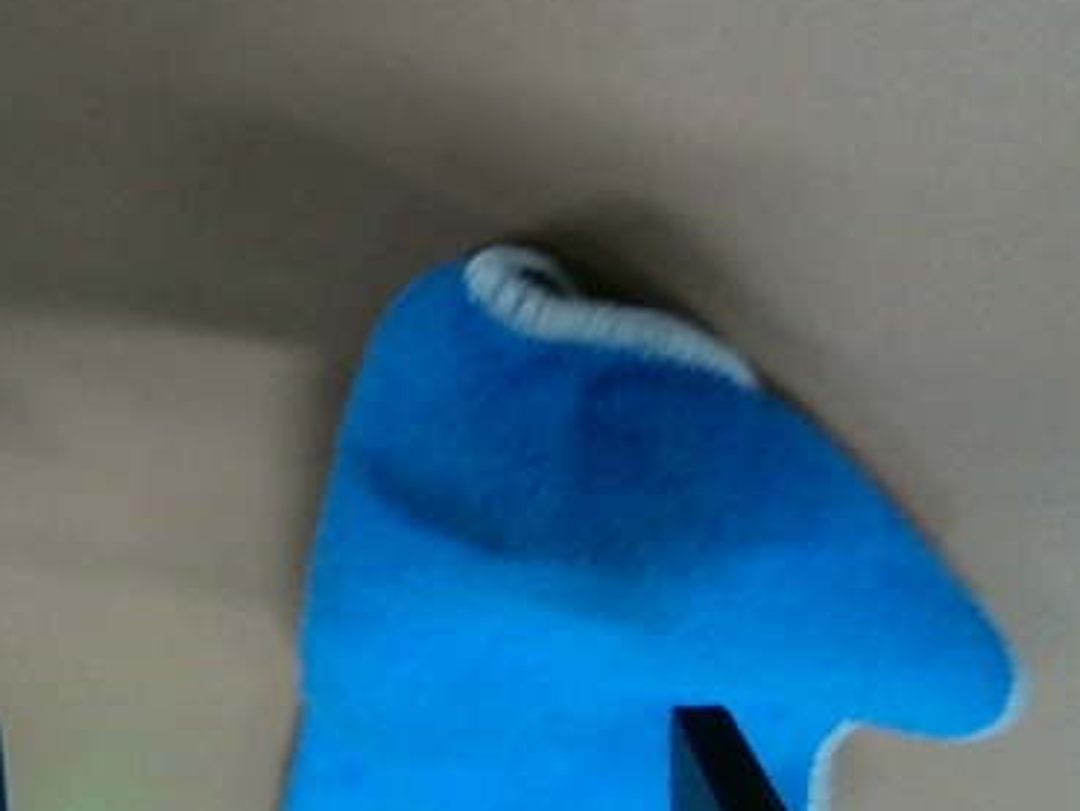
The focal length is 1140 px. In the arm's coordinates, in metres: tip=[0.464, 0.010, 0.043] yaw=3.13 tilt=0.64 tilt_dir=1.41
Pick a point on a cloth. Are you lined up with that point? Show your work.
Cloth: pixel (616, 604)
Where the gripper would land if lowered vertically: (357, 626)
Gap right in the image ≈ 0.039 m
Gap up in the image ≈ 0.012 m
Image right, in the arm's axes = (cos(yaw), sin(yaw)) = (cos(3.13), sin(3.13)) = (-1.000, 0.012)
Image up, in the arm's axes = (-sin(yaw), cos(yaw)) = (-0.012, -1.000)
Move = gap right × image right + gap up × image up = 0.039 × (-1.000, 0.012) + 0.012 × (-0.012, -1.000) = (-0.039, -0.012) m
Target = tip + move = (0.464, 0.010) + (-0.039, -0.012) = (0.425, -0.002) m
Length of the move = √((-0.039)² + (-0.012)²) = 0.041 m
Lined up (within 0.02 m)? 0.041 ≥ 0.02, so no
